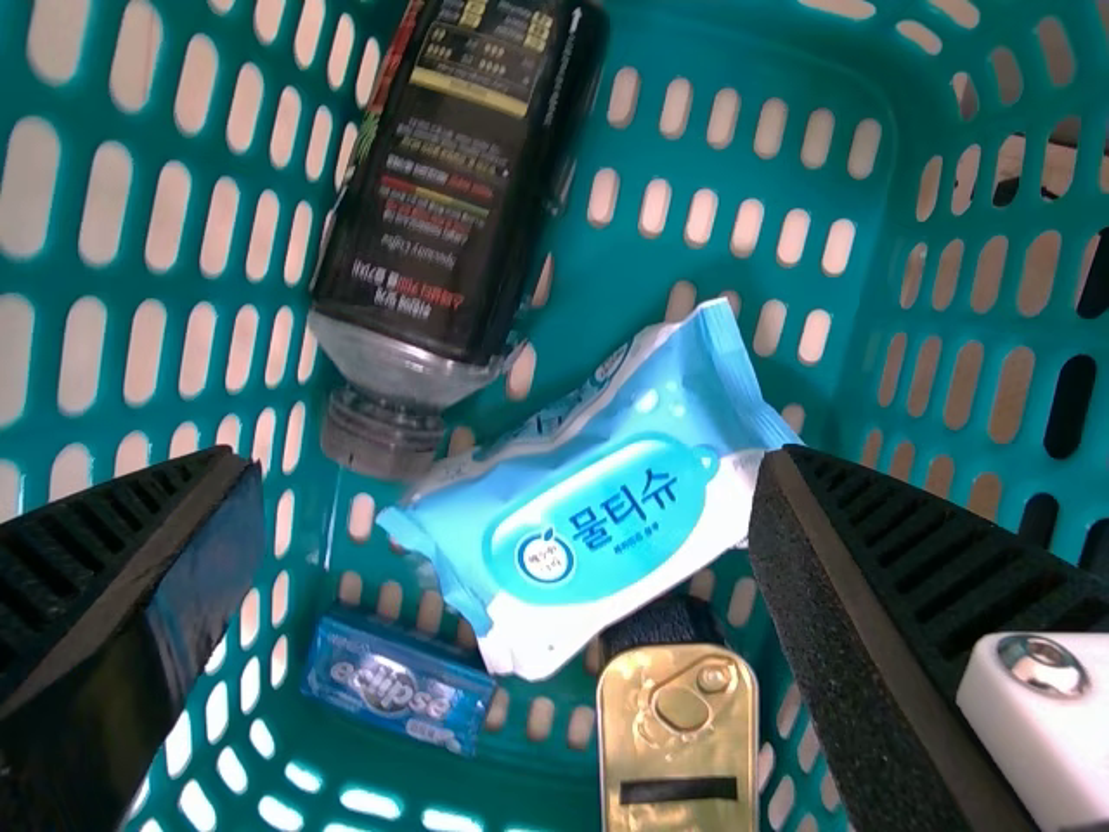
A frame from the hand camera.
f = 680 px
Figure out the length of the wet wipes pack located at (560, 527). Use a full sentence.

Lengthwise, the wet wipes pack located at (560, 527) comes in at around 14.1 centimetres.

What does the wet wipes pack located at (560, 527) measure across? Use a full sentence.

A gripper closing on the wet wipes pack located at (560, 527) needs an opening of about 7.8 centimetres.

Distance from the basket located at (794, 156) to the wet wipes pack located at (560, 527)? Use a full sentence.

From the wet wipes pack located at (560, 527) to the basket located at (794, 156) it is 16.5 centimetres.

